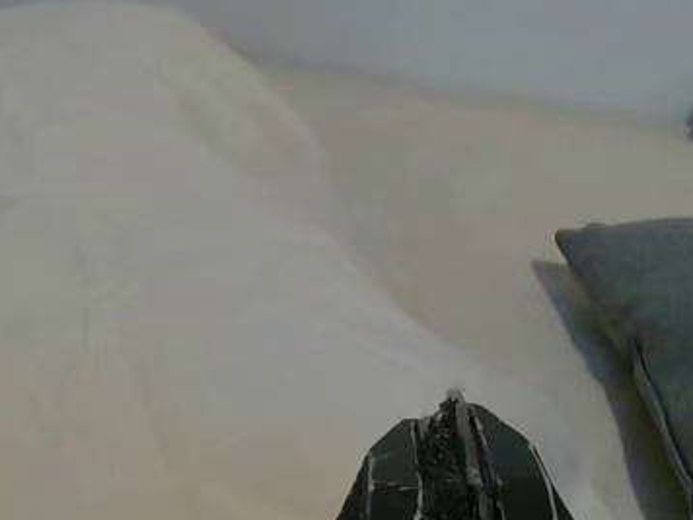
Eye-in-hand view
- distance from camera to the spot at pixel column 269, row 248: 0.246 m
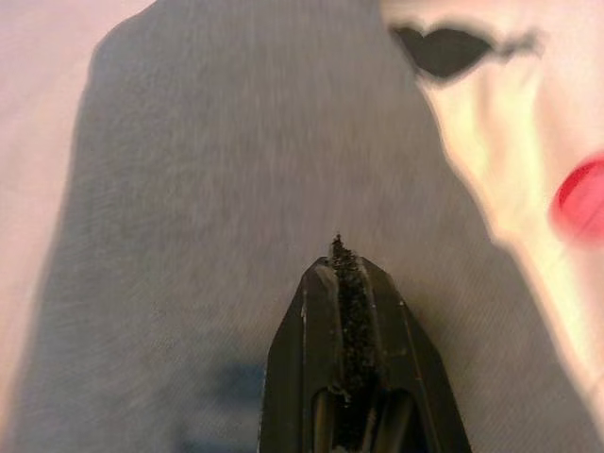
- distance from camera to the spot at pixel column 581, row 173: 0.195 m
